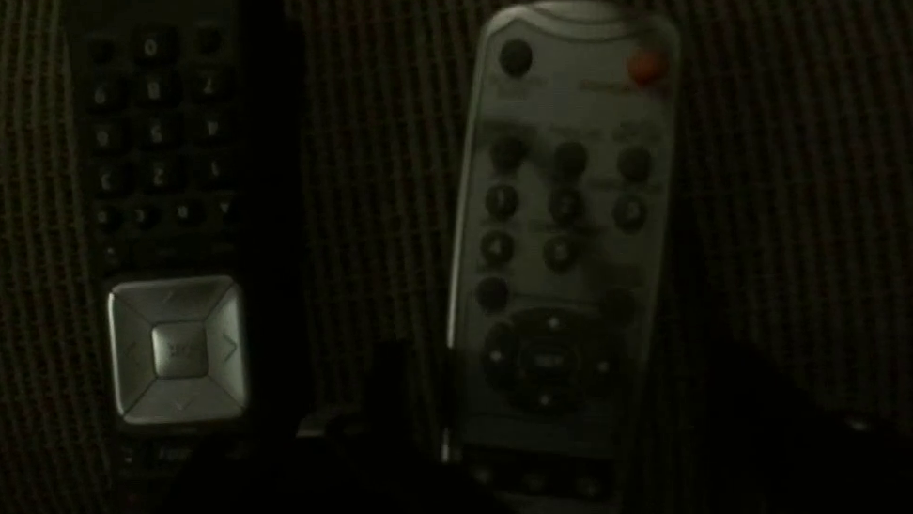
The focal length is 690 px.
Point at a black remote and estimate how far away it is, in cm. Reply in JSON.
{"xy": [180, 35], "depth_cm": 16.1}
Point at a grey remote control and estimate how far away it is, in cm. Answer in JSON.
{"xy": [564, 190], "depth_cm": 15.2}
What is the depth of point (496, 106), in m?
0.153
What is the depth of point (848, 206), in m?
0.173
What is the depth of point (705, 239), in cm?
17.6
